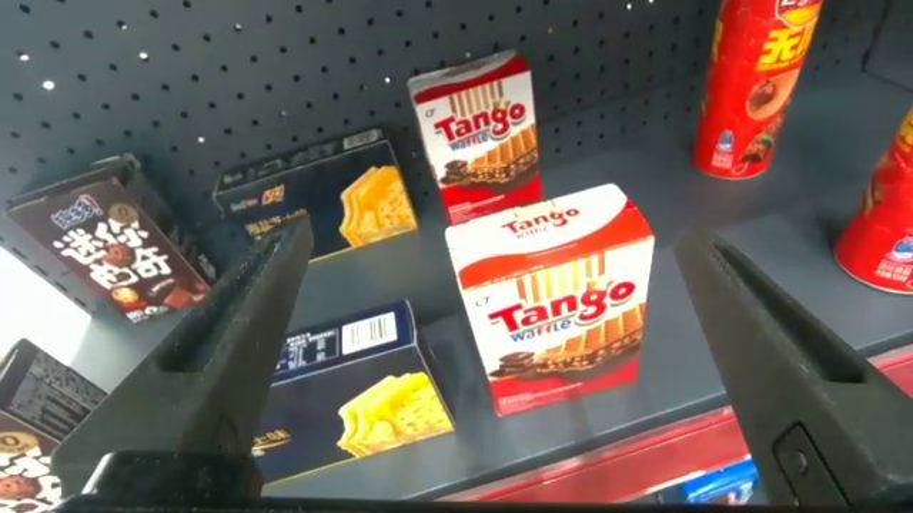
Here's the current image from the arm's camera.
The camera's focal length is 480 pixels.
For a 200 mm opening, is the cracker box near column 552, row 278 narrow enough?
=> yes
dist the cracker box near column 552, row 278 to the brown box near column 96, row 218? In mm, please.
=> around 367 mm
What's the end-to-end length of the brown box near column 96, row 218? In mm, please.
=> around 141 mm
